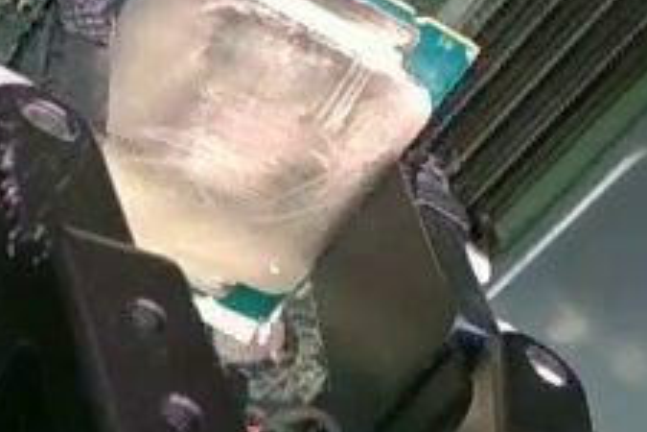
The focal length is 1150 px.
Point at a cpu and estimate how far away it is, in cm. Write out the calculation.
Pixel: (257, 110)
Endpoints: (110, 31), (362, 193)
Apparent span = √((362 - 110)² + (193 - 31)²) = 300 px
Real span ≈ 4.0 cm
Distance from the camera = focal length · real span / apparent span = 1150 · 4.0 / 300 = 15.3 cm
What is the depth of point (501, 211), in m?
0.281
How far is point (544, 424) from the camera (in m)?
0.110
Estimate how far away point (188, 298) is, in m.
0.092
